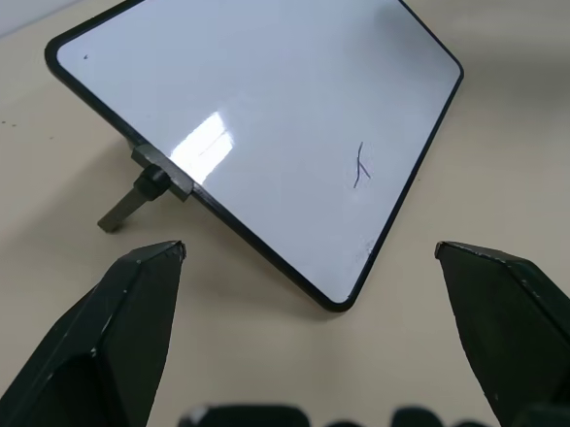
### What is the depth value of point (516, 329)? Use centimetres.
7.0 centimetres

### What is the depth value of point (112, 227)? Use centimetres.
24.8 centimetres

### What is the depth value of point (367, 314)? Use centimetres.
21.2 centimetres

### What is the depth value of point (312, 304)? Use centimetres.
22.2 centimetres

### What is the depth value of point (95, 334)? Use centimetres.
5.9 centimetres

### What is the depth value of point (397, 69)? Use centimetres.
32.2 centimetres

